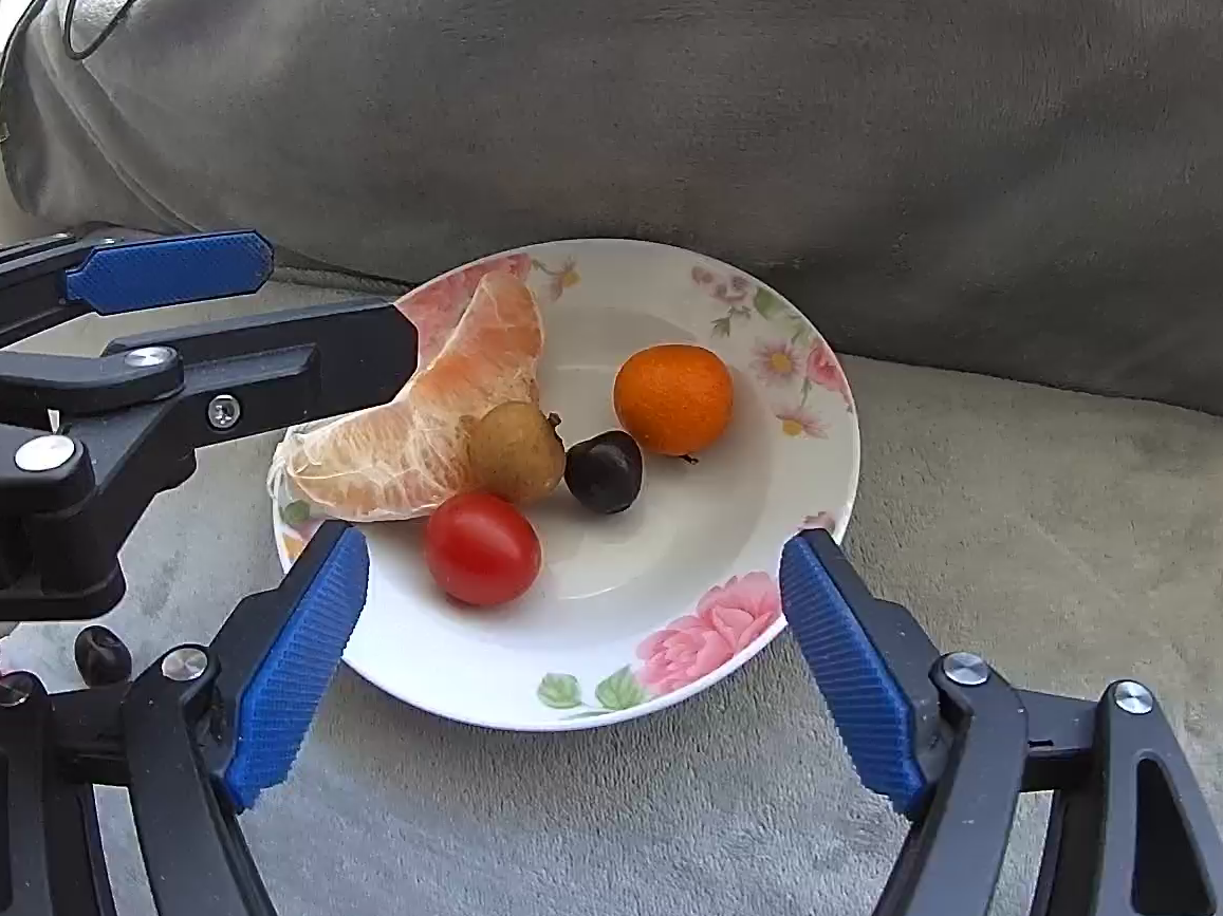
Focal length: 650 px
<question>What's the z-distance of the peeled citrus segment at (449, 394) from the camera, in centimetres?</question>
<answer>19.8cm</answer>
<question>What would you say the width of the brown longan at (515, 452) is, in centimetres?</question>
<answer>2.8cm</answer>
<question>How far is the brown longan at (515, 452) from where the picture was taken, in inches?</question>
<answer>7.0in</answer>
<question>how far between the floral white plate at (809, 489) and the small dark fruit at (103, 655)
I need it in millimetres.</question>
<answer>233mm</answer>
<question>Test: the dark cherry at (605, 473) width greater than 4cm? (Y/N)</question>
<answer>N</answer>
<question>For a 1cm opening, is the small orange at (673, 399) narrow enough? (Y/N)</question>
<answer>N</answer>
